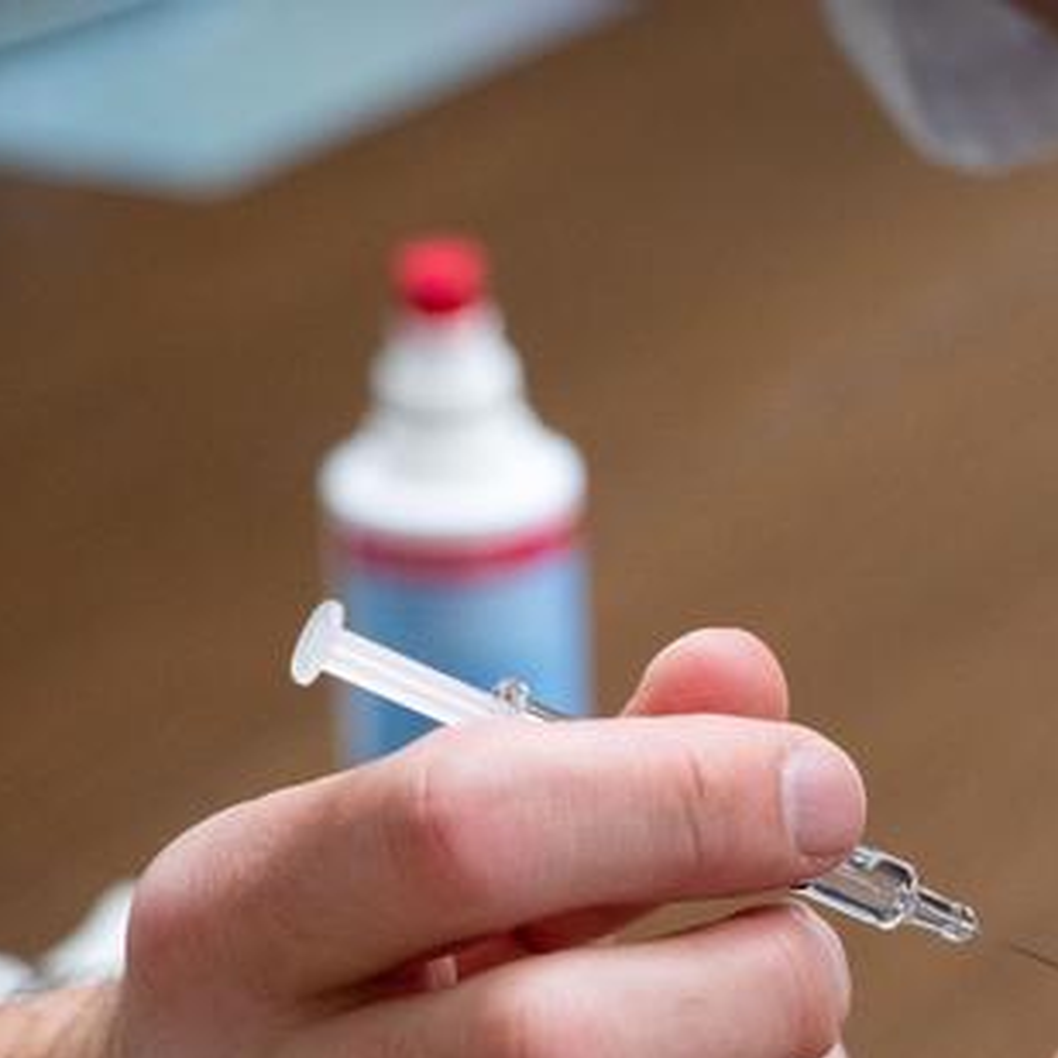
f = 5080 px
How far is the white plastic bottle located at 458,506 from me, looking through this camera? 1.093 metres
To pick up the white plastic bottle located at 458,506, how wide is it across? 0.055 metres
